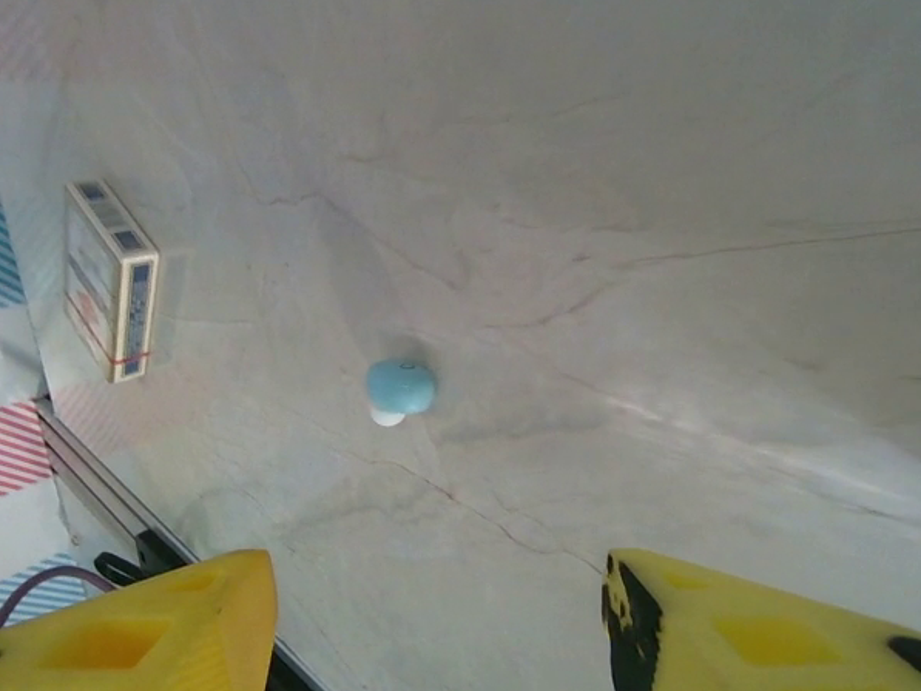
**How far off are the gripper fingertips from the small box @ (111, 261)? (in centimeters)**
Around 24.4 centimeters

